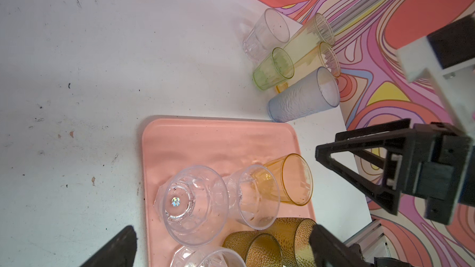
Does reaching the ribbed blue-grey plastic tumbler @ (311, 95) mean moving the hand left or right? -> right
What forward distance along the approach axis separates the fingertips from the tray @ (222, 144)? -> 24.3 cm
Along the approach axis only, how far from the fingertips to the ribbed blue-grey plastic tumbler @ (311, 95)? -> 28.7 cm
Does the ray from the fingers go within 4 cm of the tray @ (222, 144)? -> no
